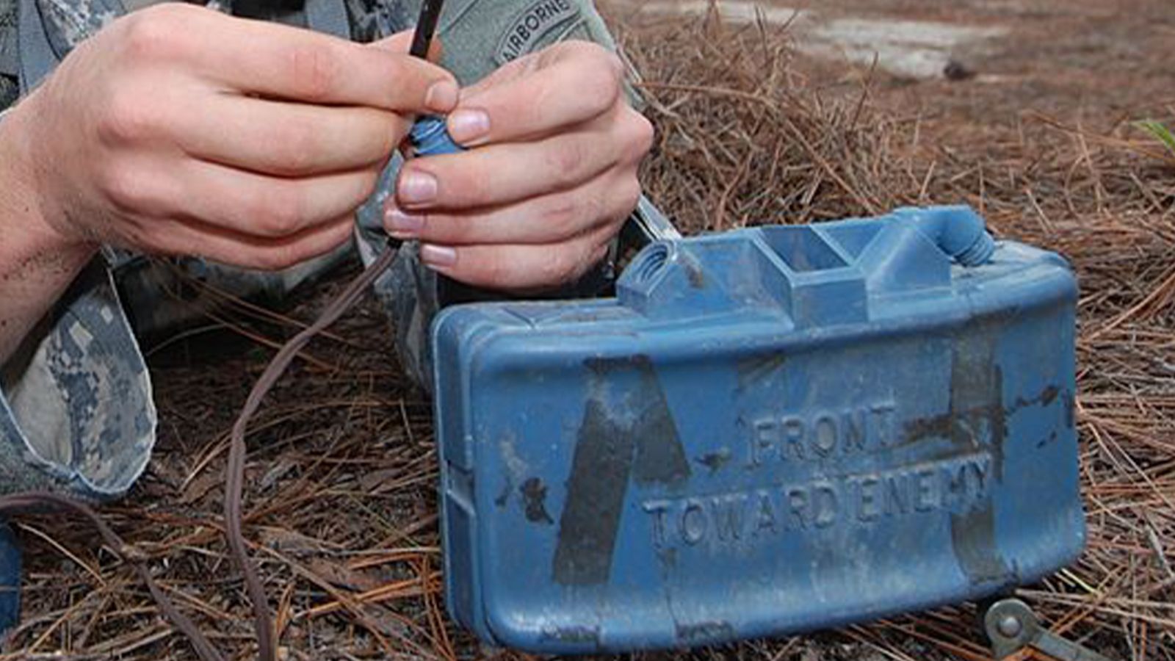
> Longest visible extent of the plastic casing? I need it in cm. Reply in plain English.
Roughly 21.0 cm.
